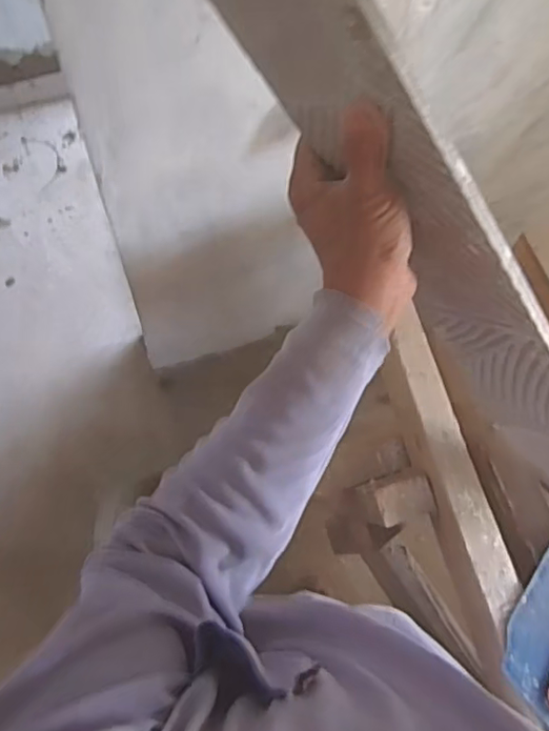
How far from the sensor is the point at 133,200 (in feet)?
2.050

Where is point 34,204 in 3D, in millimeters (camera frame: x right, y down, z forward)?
(-650, -436, 1491)

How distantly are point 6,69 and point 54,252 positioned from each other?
0.554 m

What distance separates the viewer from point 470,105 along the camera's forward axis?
0.697 meters

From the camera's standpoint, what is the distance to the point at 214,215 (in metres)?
0.736

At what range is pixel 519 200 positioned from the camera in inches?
40.52

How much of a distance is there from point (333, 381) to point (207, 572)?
0.429 feet

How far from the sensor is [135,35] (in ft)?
1.369

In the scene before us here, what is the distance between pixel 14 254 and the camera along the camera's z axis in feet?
4.727

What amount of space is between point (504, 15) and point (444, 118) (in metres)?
0.146

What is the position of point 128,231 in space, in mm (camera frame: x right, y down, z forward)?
(-177, -163, 685)

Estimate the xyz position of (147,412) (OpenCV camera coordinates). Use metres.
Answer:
(-0.310, 0.105, 1.426)

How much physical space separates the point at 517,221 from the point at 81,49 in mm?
854

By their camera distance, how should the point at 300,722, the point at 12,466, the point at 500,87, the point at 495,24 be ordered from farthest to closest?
the point at 12,466
the point at 500,87
the point at 495,24
the point at 300,722

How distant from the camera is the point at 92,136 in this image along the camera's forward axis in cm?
50.2

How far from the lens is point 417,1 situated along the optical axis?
481 millimetres

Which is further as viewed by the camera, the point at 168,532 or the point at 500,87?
the point at 500,87

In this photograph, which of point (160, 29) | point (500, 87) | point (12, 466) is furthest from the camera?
point (12, 466)

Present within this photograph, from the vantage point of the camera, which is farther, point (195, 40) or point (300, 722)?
point (195, 40)

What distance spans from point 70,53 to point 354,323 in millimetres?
295

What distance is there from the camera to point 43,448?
1331 mm

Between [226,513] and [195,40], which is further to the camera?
[195,40]

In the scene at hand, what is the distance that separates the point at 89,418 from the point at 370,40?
4.109ft
